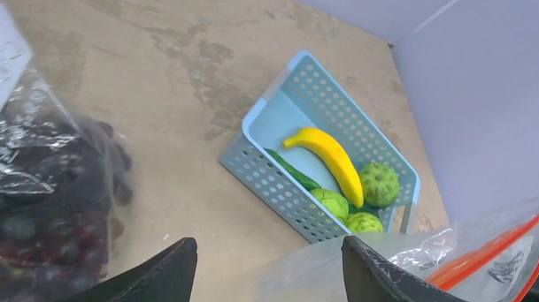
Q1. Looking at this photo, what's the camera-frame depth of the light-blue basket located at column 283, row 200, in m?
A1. 0.442 meters

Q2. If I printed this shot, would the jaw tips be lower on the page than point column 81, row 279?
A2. No

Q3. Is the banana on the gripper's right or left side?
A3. Right

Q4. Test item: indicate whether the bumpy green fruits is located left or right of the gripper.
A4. Right

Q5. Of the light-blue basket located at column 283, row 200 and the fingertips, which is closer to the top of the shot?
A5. The light-blue basket located at column 283, row 200

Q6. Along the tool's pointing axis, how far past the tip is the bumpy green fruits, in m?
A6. 0.291 meters

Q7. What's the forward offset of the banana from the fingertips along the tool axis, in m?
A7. 0.315 meters

